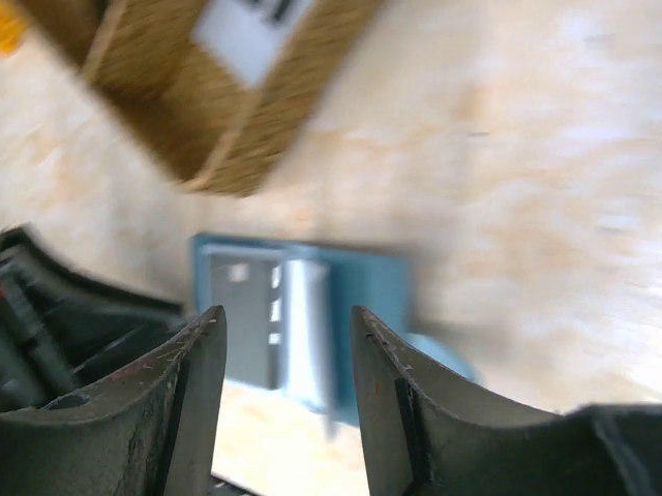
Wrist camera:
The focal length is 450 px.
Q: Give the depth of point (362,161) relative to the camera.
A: 25.4 centimeters, roughly.
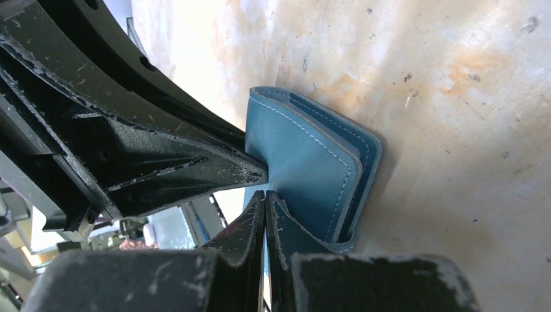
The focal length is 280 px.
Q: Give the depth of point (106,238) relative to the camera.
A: 299.3 centimeters, roughly.
